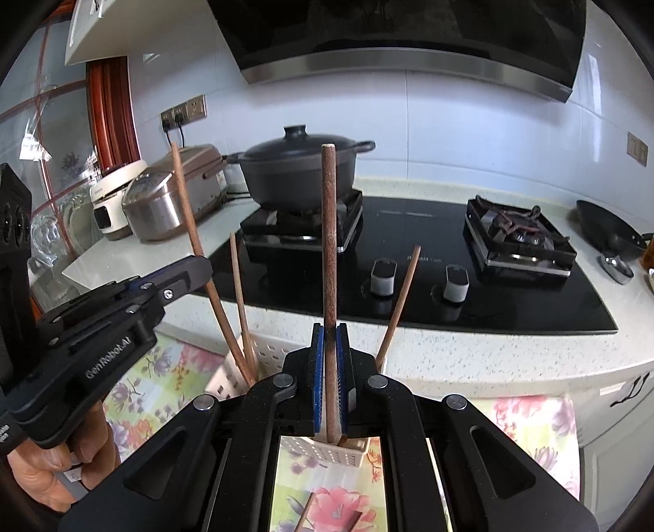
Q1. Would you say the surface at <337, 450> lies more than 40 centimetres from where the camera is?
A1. No.

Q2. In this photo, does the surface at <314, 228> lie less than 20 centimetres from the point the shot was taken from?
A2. No.

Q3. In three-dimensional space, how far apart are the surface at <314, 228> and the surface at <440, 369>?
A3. 31.0 centimetres.

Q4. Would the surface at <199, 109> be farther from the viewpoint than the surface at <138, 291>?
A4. Yes.

